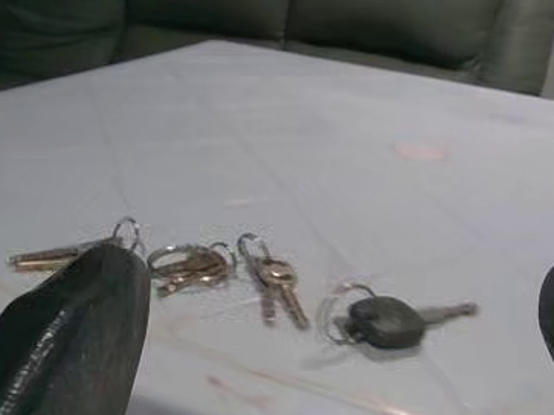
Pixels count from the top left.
**Question:** How far is the surface at (180, 243) from where the picture was taken?
a) 34.6 cm b) 56.8 cm
**Answer:** a)

**Question:** Straight-line distance, the surface at (238, 286) to the keys at pixel (190, 263)?
a) 1.8 cm b) 3.0 cm
**Answer:** b)

**Question:** Less than 10 cm from the camera: is that where the surface at (383, 406) is?
a) No b) Yes
**Answer:** a)

**Question:** How far is the keys at pixel (190, 263) from where the picture was taken?
a) 32.3 cm b) 20.7 cm
**Answer:** a)

**Question:** How far off is the surface at (386, 278) from whoever took this picture?
a) 53.5 cm b) 21.0 cm c) 13.1 cm d) 33.5 cm
**Answer:** d)

**Question:** Tell me the distance from the viewpoint to the surface at (238, 286).
a) 31.2 cm b) 46.1 cm c) 14.3 cm d) 21.1 cm
**Answer:** a)

**Question:** Determine the additional camera distance of the surface at (220, 112) over the surface at (176, 240).
a) 26.8 cm b) 13.5 cm
**Answer:** a)

**Question:** Estimate how far the surface at (434, 93) lies from the surface at (176, 240) in the physical scene.
a) 34.7 cm b) 56.6 cm
**Answer:** b)

